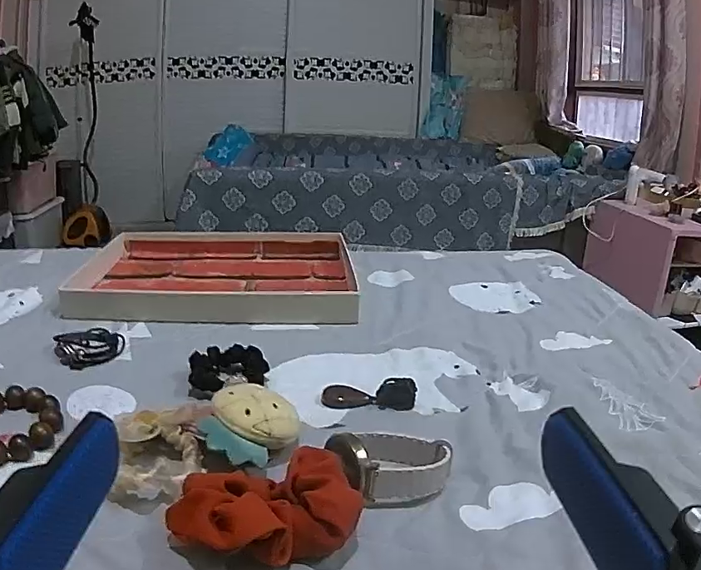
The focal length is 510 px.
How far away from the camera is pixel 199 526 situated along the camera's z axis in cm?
21.4

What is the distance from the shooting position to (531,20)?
3554 mm

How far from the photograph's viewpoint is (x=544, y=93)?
11.409 ft

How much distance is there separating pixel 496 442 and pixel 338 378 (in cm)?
14.7

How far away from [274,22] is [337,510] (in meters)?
3.75

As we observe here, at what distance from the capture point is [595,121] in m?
3.31

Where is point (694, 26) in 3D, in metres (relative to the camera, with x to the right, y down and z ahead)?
(1.820, -1.310, 1.971)

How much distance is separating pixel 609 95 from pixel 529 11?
1.06 metres

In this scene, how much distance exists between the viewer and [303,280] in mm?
654

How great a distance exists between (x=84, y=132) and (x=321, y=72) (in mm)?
1834

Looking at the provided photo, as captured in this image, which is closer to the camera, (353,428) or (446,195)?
(353,428)

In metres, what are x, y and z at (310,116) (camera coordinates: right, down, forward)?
(-0.290, -1.241, 3.649)

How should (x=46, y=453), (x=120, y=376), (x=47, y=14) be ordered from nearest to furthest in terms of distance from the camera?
(x=46, y=453)
(x=120, y=376)
(x=47, y=14)

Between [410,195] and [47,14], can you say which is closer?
[410,195]

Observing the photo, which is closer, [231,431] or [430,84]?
[231,431]

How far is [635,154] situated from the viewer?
2.43m

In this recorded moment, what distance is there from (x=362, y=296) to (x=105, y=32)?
3646 mm

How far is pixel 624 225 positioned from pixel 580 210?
0.749 ft

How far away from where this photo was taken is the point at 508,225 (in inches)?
78.00

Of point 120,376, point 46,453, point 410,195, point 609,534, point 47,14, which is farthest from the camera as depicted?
point 47,14

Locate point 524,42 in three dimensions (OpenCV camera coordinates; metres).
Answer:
(1.440, -1.950, 3.680)

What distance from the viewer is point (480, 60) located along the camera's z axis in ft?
12.28

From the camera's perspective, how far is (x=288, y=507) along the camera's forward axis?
0.24 metres
